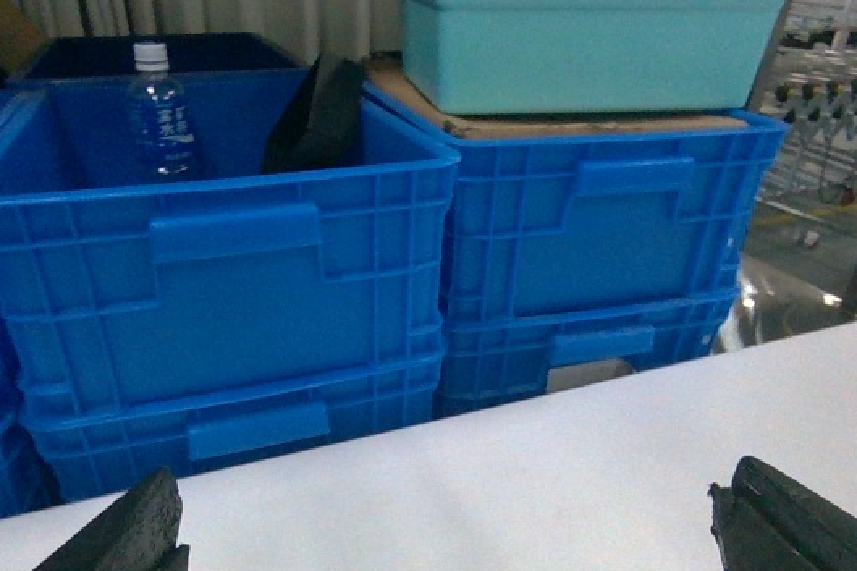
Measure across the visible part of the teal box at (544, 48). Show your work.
Physical size ≈ 33.5 cm
Endpoints: (405, 46), (762, 52)
Size in the image = √((762 - 405)² + (52 - 46)²) = 357 px
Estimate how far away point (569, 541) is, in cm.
42.6
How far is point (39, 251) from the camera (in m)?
0.383
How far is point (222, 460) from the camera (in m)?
0.500
